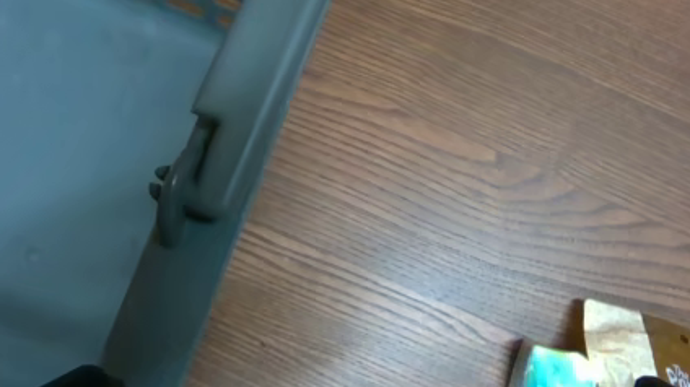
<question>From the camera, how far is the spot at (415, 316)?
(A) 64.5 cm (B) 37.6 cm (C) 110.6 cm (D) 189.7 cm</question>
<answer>(B)</answer>
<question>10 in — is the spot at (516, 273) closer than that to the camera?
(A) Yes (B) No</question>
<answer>(B)</answer>
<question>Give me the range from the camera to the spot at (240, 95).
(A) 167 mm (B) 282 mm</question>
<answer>(A)</answer>
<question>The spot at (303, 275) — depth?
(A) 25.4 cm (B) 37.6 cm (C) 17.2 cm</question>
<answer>(B)</answer>
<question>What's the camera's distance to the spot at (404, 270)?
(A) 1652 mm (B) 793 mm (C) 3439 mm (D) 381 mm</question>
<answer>(D)</answer>
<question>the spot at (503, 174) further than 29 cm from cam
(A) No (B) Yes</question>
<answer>(B)</answer>
